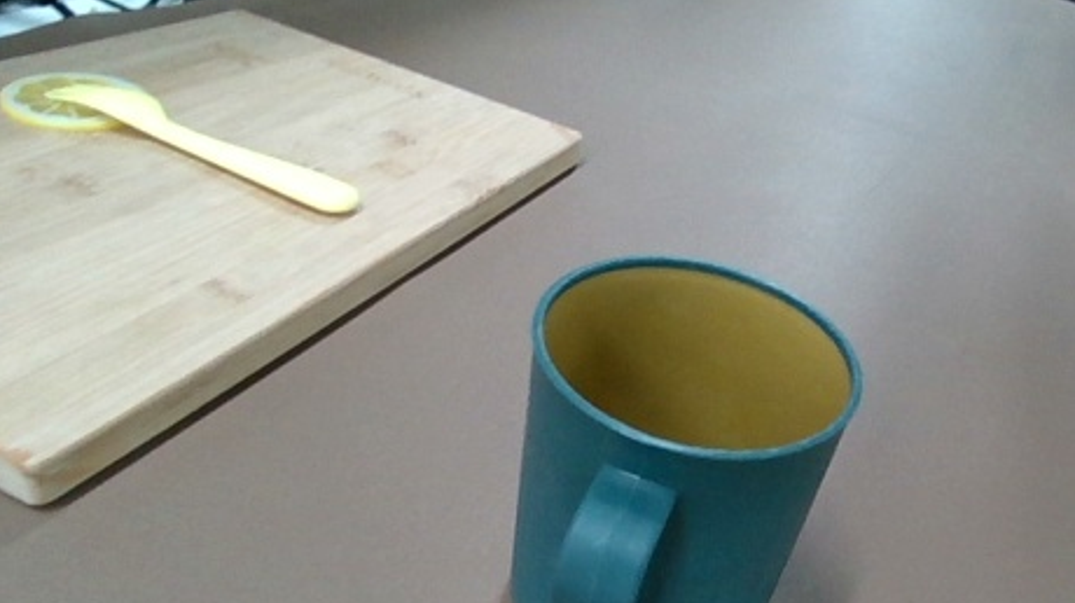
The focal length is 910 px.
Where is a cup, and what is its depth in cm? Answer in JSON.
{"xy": [678, 487], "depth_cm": 19.4}
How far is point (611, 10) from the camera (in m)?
0.753
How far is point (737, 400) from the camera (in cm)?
26.7
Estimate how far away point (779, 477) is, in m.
0.199
